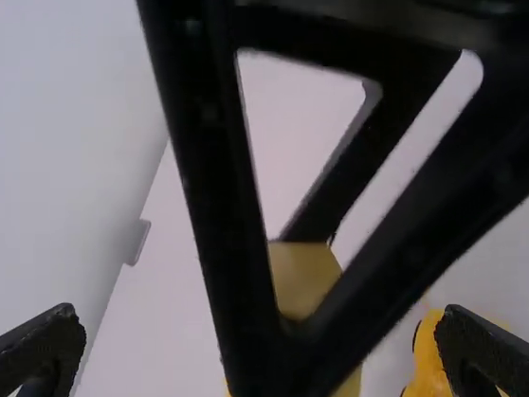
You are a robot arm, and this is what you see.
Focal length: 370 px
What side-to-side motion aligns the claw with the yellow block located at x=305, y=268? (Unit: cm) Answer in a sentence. Relative to the jaws, the side-to-side position of the yellow block located at x=305, y=268 is 1.0 cm to the right.
